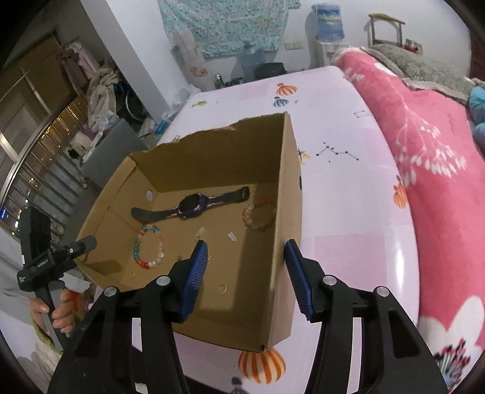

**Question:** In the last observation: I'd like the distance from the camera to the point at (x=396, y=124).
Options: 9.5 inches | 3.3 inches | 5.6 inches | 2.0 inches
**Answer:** 9.5 inches

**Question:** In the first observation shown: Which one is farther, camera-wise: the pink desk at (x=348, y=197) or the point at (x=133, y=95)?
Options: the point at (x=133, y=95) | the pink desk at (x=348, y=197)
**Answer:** the point at (x=133, y=95)

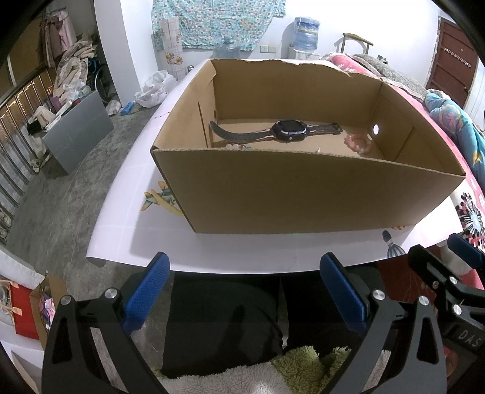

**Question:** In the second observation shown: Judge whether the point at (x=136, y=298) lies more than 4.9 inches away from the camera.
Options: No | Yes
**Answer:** No

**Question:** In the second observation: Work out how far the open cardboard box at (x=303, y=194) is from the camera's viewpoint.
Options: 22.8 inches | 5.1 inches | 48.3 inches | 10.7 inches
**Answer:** 5.1 inches

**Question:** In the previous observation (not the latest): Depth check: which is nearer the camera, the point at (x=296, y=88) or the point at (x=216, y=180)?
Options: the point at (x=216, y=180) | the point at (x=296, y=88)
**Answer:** the point at (x=216, y=180)

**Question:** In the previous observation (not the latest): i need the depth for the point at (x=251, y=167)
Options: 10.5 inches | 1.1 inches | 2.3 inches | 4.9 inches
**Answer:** 10.5 inches

